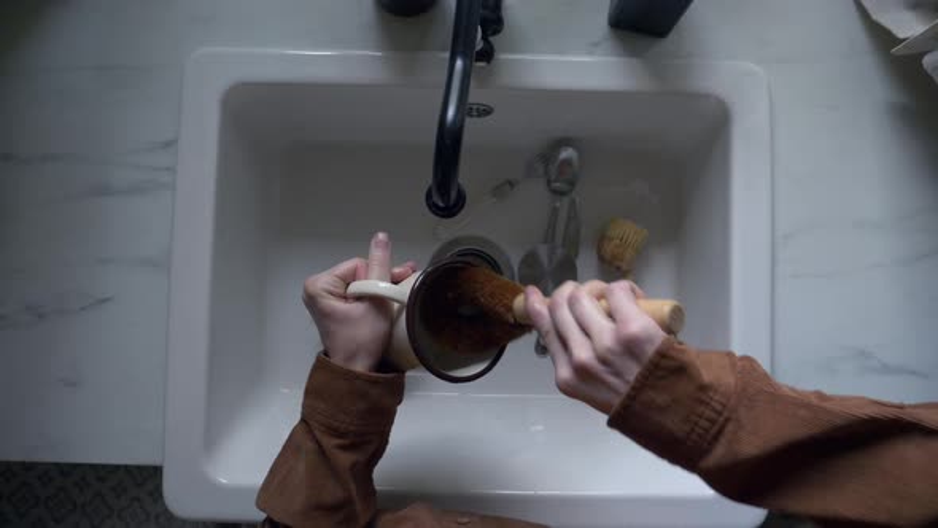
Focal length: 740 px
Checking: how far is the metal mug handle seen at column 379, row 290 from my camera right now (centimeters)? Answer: About 61.9 centimeters.
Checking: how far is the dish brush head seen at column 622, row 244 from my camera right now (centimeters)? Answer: About 85.4 centimeters.
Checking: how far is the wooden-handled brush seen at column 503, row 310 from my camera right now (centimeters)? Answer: About 57.9 centimeters.
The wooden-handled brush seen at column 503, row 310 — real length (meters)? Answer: close to 0.214 meters
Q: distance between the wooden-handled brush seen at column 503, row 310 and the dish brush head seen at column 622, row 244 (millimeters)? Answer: Somewhere around 319 millimeters.
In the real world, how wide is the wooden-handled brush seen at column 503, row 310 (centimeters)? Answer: My estimate is 5.6 centimeters.
